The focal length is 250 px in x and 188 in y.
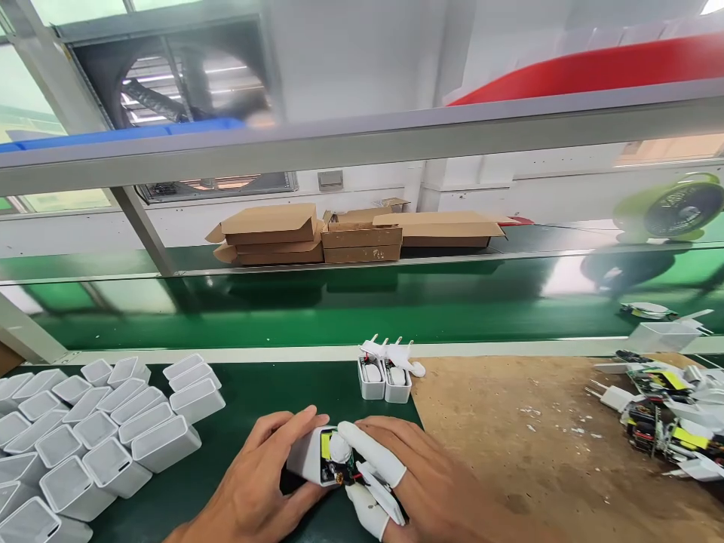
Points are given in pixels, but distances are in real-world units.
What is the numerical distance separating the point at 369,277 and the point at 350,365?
567 mm

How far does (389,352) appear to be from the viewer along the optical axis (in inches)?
14.94

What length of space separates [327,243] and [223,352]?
0.528 m

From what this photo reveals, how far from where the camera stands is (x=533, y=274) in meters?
2.482

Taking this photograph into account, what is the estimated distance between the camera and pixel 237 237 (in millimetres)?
723

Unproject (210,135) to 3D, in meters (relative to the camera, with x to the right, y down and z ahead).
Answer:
(-0.167, -0.201, 0.247)

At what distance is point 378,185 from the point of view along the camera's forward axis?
2.011m

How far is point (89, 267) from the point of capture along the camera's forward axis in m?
1.566

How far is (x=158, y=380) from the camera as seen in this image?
38.6 cm

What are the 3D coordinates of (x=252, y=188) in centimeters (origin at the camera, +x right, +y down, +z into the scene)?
(-95.2, -97.0, 203.5)

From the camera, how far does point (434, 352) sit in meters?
0.472

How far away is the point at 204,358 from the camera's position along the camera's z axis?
0.367 m

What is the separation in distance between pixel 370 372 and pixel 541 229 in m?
1.191

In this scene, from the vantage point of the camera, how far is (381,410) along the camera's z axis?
15.41 inches

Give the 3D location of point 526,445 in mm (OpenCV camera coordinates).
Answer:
(185, 268, 342)
